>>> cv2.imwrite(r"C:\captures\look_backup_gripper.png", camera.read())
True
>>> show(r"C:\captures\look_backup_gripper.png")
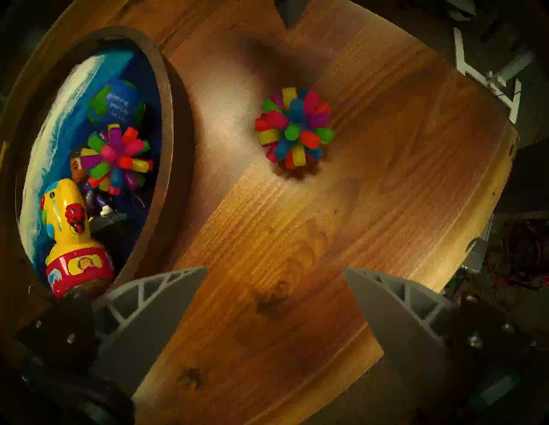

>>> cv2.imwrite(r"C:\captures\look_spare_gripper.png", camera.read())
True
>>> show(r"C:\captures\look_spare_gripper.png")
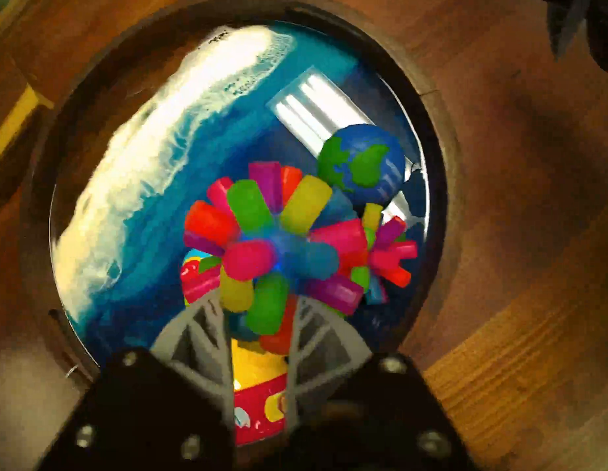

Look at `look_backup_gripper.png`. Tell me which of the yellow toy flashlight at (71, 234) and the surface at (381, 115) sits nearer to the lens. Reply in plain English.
Of the yellow toy flashlight at (71, 234) and the surface at (381, 115), the lower depth value goes to the yellow toy flashlight at (71, 234).
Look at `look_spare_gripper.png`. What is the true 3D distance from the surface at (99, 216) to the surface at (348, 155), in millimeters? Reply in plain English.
The distance of the surface at (99, 216) from the surface at (348, 155) is about 268 millimeters.
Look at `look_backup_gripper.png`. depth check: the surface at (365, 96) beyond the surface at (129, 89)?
Yes
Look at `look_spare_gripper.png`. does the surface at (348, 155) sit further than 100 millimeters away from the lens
Yes
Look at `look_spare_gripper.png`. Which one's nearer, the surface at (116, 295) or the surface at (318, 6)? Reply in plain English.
Looking at the surface at (116, 295) and the surface at (318, 6), what sits nearer the lens is the surface at (318, 6).
